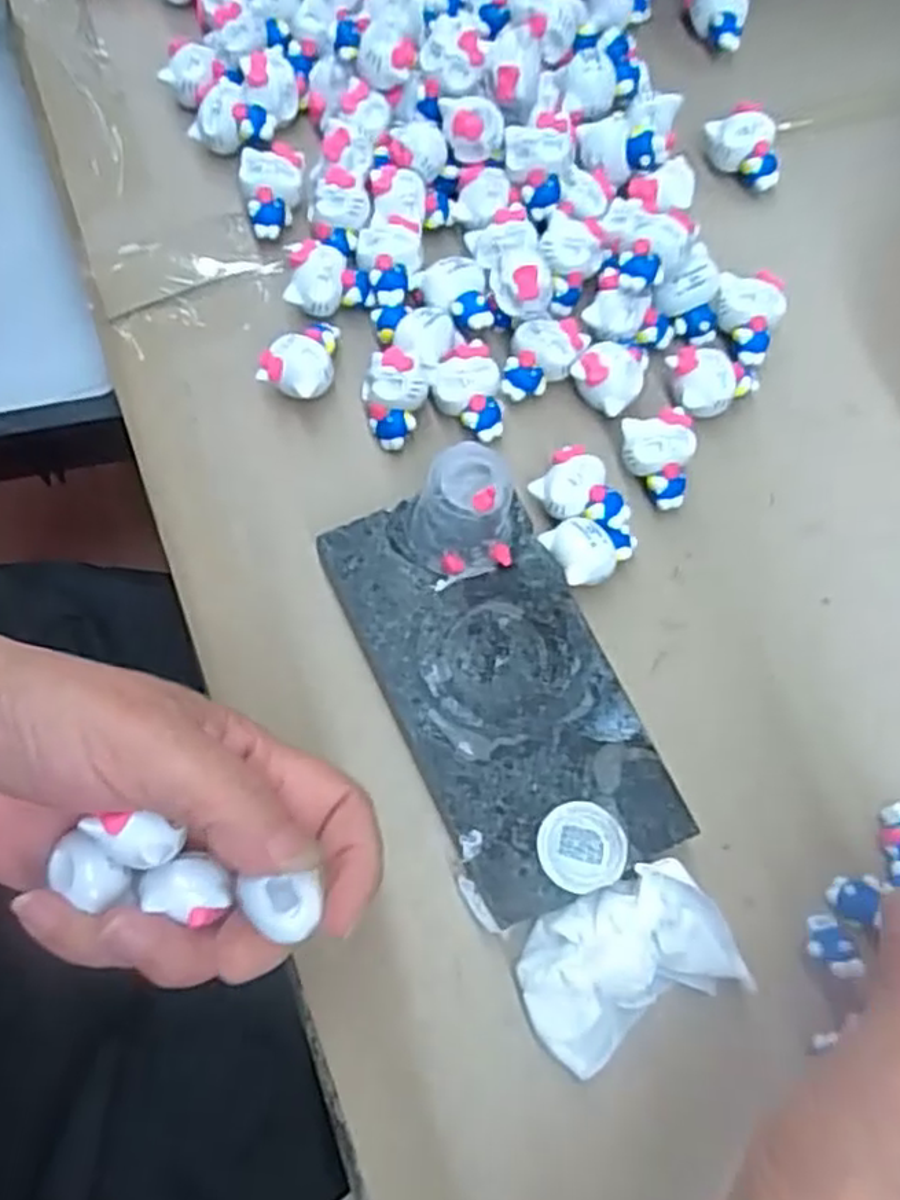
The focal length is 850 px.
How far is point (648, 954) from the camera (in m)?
0.26
